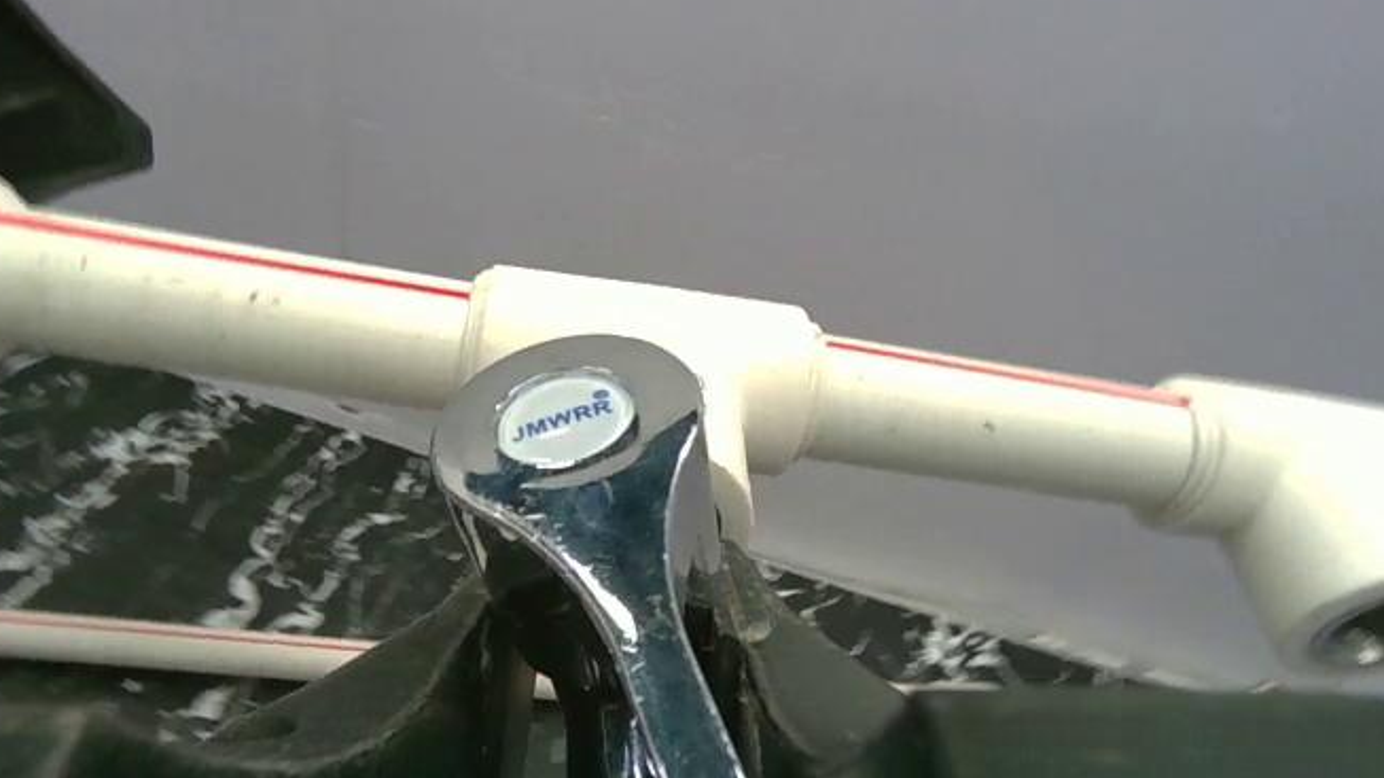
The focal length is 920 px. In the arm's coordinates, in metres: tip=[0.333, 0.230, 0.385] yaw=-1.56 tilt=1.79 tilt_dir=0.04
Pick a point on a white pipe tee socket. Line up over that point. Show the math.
White pipe tee socket: at (1372, 584)
Going straight down, the gripper lands: below the picture
Error right in the picture ~ 0.132 m
Error up in the picture ~ 0.002 m
Picture right, in the arm's axes = (cos(yaw), sin(yaw)) = (cos(-1.56), sin(-1.56)) = (0.011, -1.000)
Picture up, in the arm's axes = (-sin(yaw), cos(yaw)) = (1.000, 0.011)
Move = error right * picture right + error up * picture up = 0.132 * (0.011, -1.000) + 0.002 * (1.000, 0.011) = (0.003, -0.132) m
New position = tip + move = (0.333, 0.230) + (0.003, -0.132) = (0.336, 0.098) m
Distance to move = sqrt(0.003**2 + (-0.132)**2) = 0.132 m
Lined up to begin with (within 0.02 m)? 0.132 >= 0.02, so no
